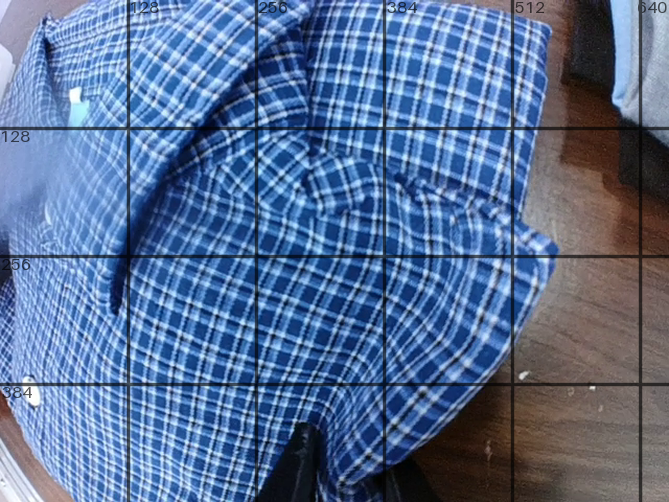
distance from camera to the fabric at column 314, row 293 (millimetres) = 84
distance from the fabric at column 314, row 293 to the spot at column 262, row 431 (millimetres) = 41
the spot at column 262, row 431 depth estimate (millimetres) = 85
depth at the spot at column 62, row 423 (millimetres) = 91
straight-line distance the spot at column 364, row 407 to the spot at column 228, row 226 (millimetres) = 53
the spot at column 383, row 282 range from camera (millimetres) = 83
